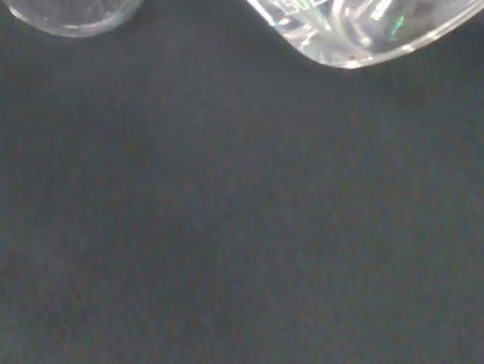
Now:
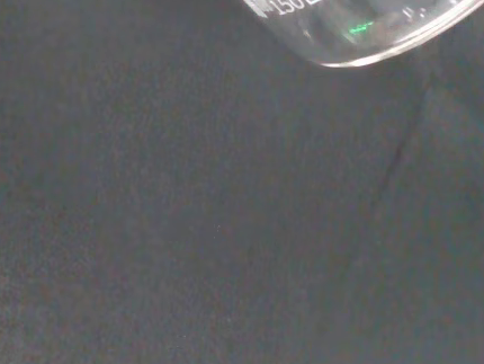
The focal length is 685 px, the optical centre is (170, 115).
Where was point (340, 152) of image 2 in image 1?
out of view
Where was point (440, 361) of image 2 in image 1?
out of view
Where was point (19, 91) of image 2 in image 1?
[167, 193]
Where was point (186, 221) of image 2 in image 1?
[373, 319]
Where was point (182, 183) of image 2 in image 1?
[360, 275]
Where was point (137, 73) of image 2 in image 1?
[287, 160]
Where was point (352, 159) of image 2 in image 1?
out of view
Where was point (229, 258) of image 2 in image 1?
[435, 361]
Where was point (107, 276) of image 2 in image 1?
out of view
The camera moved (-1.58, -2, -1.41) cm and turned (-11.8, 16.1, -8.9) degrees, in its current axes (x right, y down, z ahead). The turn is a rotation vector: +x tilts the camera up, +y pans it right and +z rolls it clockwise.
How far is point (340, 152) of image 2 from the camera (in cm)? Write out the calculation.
Match in image 1: out of view, so can't triangulate
Depth by eye: about 33.8 cm
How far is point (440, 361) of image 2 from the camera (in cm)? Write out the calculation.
Match in image 1: out of view, so can't triangulate
Depth by eye: about 37.4 cm
